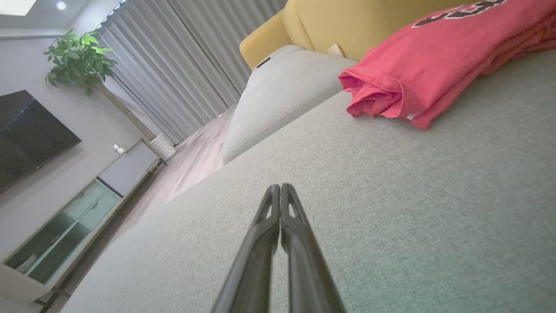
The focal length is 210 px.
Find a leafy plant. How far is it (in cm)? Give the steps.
Location: (78, 57)
Opposite edges: (53, 85), (98, 45)
Size in the image = sqrt((98 - 53)^2 + (85 - 45)^2) = 60 px
Physical size: about 76.7 cm
Distance = focal length * physical size / size in the image = 210 * 76.7 / 60 = 268.4 cm
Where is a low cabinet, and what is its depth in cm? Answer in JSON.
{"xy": [87, 204], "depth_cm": 192.2}
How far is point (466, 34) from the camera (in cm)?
20.4
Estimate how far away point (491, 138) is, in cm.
16.9
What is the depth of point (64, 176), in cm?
214.0
